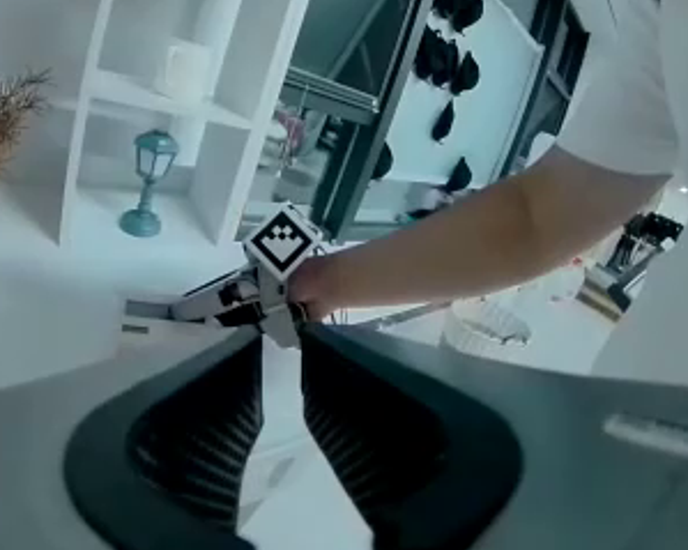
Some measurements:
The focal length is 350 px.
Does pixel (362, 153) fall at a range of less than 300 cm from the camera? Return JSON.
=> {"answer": true}
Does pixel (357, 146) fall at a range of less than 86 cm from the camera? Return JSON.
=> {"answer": false}
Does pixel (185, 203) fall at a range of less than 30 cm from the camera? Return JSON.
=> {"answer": false}
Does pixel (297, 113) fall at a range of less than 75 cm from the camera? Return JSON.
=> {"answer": false}
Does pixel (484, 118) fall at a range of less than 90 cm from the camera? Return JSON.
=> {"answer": false}
